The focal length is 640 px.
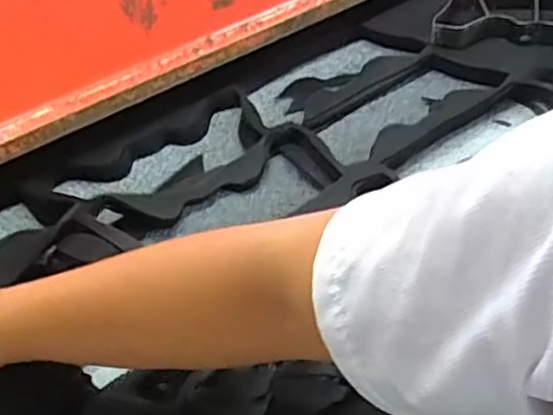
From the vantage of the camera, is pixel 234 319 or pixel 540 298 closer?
pixel 540 298

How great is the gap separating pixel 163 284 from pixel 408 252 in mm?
174

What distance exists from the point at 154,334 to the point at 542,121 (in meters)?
0.264

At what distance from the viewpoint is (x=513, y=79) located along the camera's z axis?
32.94 inches

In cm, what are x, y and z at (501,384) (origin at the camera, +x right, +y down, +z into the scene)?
(8.6, 6.7, 23.5)

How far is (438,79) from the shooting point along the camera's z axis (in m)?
0.897

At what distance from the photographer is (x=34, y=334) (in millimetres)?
412

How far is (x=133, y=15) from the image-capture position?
30.74 inches

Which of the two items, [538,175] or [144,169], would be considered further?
[144,169]

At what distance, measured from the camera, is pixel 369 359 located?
306 mm

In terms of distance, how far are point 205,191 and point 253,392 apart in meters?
0.320

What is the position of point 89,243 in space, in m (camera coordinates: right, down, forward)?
(-0.181, 0.036, 0.634)

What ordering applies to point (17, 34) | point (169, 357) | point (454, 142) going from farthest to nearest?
point (454, 142), point (17, 34), point (169, 357)

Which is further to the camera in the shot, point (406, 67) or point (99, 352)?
point (406, 67)

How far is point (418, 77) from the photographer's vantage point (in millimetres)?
911

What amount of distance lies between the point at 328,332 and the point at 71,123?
21.44 inches

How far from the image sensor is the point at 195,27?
838 mm

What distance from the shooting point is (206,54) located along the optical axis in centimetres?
85.0

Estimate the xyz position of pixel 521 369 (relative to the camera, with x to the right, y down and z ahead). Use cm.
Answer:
(8.8, 5.8, 22.0)

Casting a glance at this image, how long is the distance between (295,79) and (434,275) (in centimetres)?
70.9

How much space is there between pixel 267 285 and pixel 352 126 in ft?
1.658

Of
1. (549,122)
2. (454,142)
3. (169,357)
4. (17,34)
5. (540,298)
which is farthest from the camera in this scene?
(454,142)

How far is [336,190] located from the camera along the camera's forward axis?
0.716 meters
